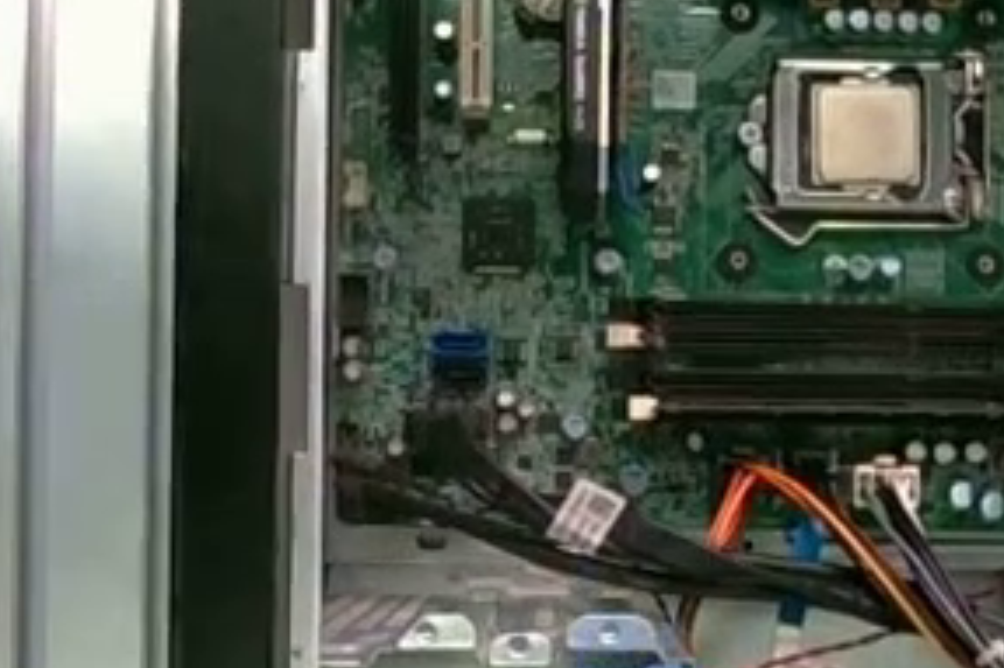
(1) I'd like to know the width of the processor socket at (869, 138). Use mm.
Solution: 66
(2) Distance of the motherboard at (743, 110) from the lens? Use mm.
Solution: 414
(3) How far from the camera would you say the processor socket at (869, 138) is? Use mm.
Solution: 410
